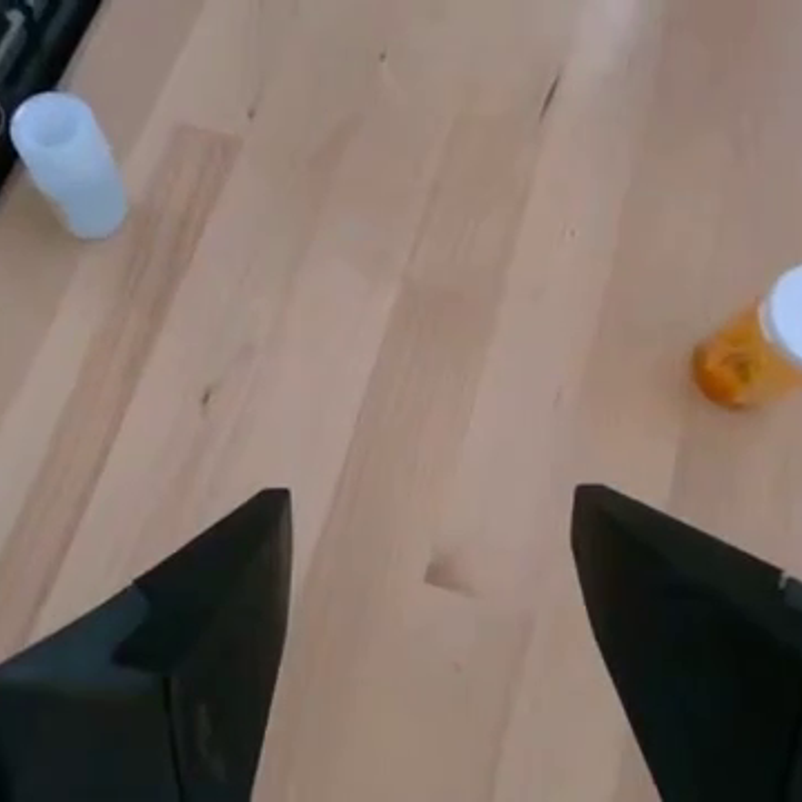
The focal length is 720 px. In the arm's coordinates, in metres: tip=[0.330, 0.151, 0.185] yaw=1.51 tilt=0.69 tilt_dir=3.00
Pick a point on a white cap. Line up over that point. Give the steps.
White cap: pixel (785, 335)
Going straight down, the gripper lands at: (362, 595)
Gap right in the picture: about 0.156 m
Gap up in the picture: about 0.093 m
Picture right, in the arm's axes = (cos(yaw), sin(yaw)) = (cos(1.51), sin(1.51)) = (0.061, 0.998)
Picture up, in the arm's axes = (-sin(yaw), cos(yaw)) = (-0.998, 0.061)
Move = gap right * picture right + gap up * picture up = 0.156 * (0.061, 0.998) + 0.093 * (-0.998, 0.061) = (-0.083, 0.161) m
New position = tip + move = (0.330, 0.151) + (-0.083, 0.161) = (0.247, 0.312) m
Length of the move = sqrt((-0.083)^2 + 0.161^2) = 0.181 m
Already lined up (within 0.02 m)? 0.181 >= 0.02, so no
